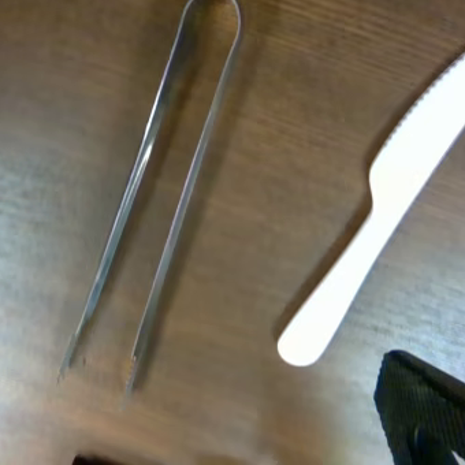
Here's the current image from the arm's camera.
In the tool frame, what's the up-or-down component of the offset to the pale plastic knife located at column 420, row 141 from the tool axis?

2.3 cm up

After a 4 cm push forward along its pointing axis, is the end effector still shy of the pale plastic knife? Yes or no?

yes

Tell me the sideways offset of the pale plastic knife relative to the end effector.

10.0 cm right

